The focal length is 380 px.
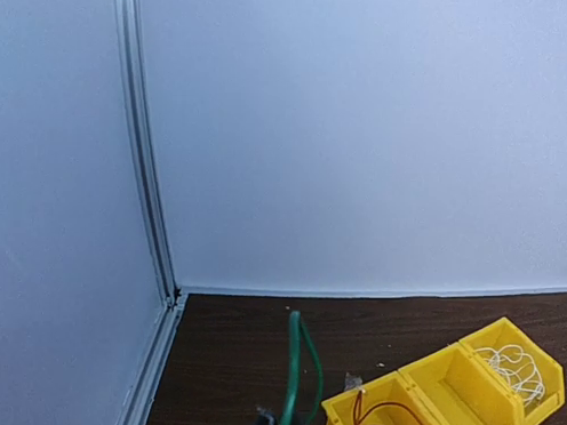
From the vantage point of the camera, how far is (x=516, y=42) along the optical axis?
539 millimetres

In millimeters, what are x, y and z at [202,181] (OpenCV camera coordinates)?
(-145, -57, 682)

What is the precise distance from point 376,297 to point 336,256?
119 mm

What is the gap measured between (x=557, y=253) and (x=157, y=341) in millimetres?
870

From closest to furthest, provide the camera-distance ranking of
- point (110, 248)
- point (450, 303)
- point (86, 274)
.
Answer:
point (86, 274)
point (110, 248)
point (450, 303)

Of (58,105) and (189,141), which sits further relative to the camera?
(189,141)

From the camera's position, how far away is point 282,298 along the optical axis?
744 millimetres

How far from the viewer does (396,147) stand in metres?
0.641

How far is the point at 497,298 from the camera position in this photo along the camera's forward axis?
2.374 feet

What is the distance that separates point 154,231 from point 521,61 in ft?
2.435

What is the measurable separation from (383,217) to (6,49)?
2.101 feet

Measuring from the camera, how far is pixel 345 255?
0.744 m

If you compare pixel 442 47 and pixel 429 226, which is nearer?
pixel 442 47

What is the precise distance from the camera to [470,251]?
730 millimetres

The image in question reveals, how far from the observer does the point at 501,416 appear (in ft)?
1.412

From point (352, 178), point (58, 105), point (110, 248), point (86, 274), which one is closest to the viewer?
point (58, 105)

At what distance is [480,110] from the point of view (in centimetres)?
60.0

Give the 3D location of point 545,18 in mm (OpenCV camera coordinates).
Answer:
(459, -344, 511)

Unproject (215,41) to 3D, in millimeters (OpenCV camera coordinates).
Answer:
(-107, -274, 569)

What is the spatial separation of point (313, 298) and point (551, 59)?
648 mm

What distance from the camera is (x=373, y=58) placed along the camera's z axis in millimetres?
574

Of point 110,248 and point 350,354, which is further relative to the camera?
point 350,354

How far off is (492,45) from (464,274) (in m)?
0.468
